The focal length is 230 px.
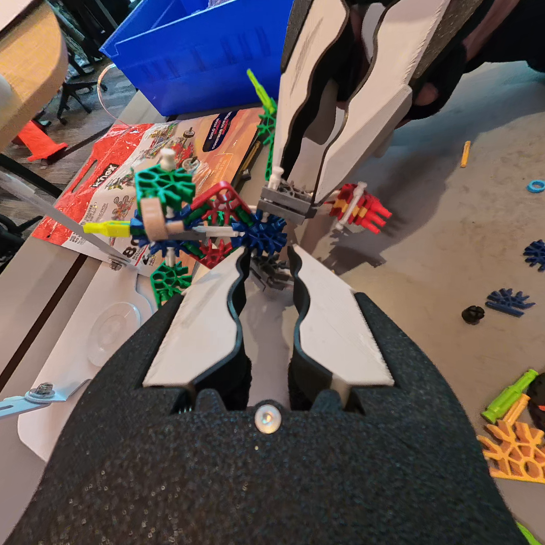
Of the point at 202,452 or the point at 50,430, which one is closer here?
the point at 202,452

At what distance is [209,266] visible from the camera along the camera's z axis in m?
0.149

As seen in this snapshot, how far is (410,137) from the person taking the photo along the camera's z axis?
219 mm

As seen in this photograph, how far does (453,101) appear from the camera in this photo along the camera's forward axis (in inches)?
8.69

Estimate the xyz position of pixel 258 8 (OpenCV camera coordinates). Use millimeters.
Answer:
(-14, -256, 223)

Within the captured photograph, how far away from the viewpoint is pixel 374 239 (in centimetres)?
18.9

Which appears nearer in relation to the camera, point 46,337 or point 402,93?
point 402,93

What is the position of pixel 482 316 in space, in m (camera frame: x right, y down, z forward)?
(0.127, 0.027, 0.139)

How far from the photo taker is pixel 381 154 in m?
0.153

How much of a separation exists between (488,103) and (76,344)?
0.460 metres

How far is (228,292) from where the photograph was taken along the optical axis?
9.4 cm

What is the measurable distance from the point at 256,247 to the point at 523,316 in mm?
167

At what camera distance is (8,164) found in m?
1.286

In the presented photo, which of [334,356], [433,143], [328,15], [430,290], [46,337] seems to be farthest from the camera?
[46,337]

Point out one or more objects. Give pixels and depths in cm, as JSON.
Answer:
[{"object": "blue bin", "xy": [191, 51], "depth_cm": 27.9}, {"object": "grey table", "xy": [427, 235], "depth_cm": 17.7}]

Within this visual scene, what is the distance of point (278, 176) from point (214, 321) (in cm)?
8.5

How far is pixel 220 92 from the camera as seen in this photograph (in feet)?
1.062

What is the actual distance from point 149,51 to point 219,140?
147mm
